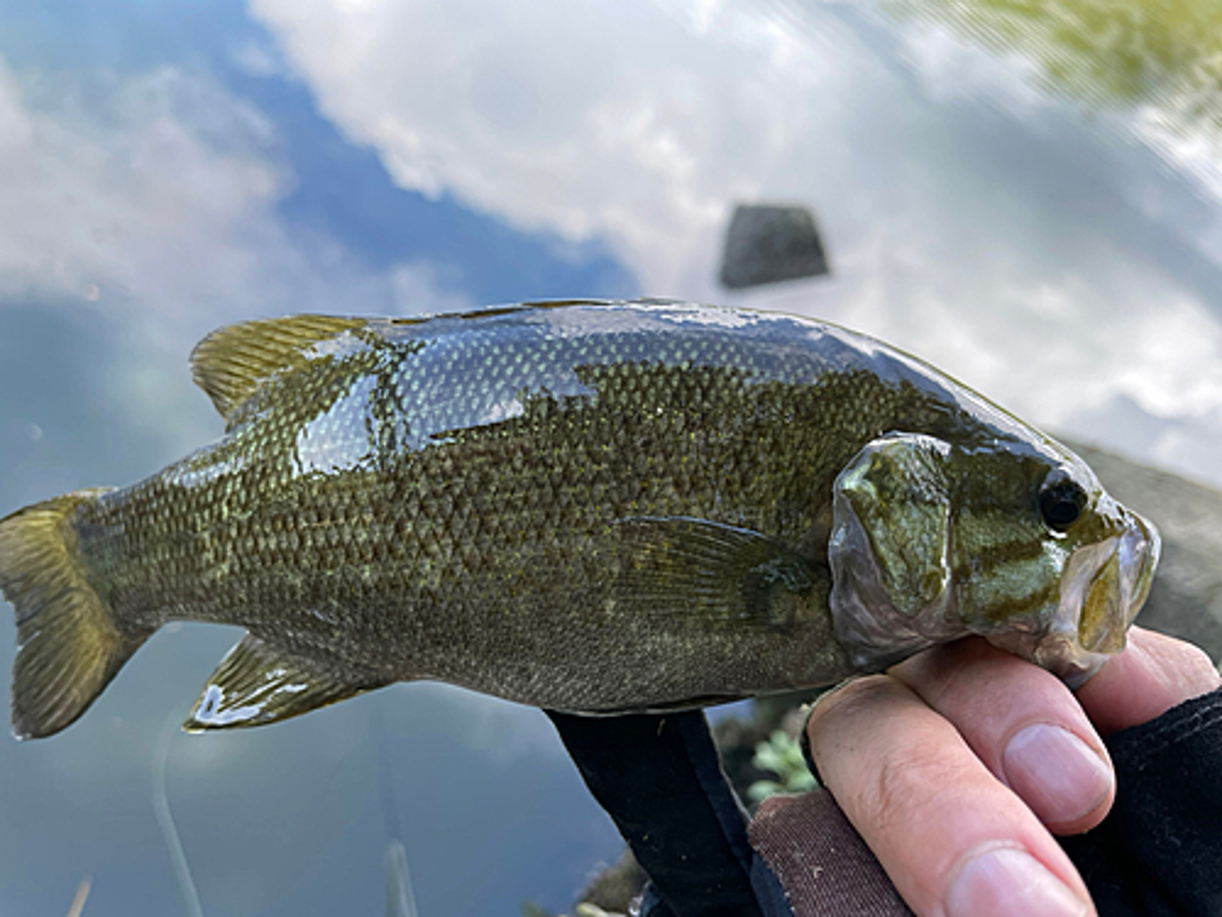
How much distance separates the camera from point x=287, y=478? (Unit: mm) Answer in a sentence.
I'd say 567 millimetres.
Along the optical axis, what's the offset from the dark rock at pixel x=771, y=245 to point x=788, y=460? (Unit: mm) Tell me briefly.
-1216 millimetres.
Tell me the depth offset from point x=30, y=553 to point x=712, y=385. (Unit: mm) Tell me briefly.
Around -140 millimetres, I think.
